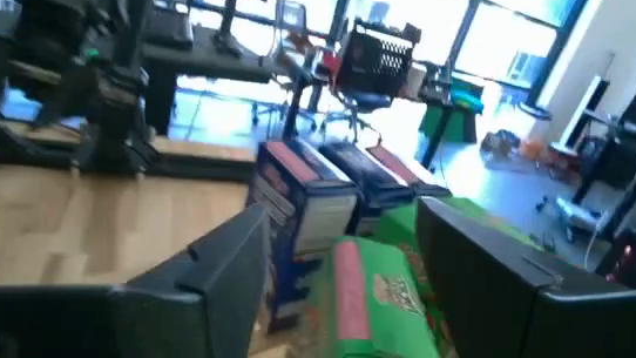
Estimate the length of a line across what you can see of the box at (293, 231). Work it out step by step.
Real size ≈ 13.3 cm
Edges: (269, 332), (314, 148)
Size in pixels = √((314 - 269)² + (332 - 148)²) = 189 px
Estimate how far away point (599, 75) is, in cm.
454.3
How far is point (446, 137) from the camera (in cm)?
451.6
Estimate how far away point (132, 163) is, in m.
0.696
